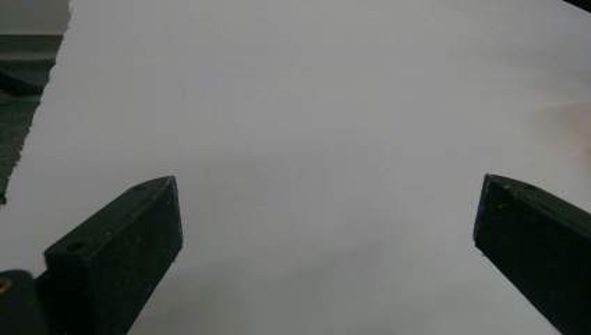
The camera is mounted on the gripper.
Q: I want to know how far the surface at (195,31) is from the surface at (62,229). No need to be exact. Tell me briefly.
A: It's about 222mm.
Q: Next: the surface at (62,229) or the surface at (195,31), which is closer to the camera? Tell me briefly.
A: Should be the surface at (62,229).
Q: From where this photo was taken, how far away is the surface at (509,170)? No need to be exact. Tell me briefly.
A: 211mm.
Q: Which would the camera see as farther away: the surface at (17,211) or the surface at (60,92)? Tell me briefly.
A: The surface at (60,92) is the farther one.
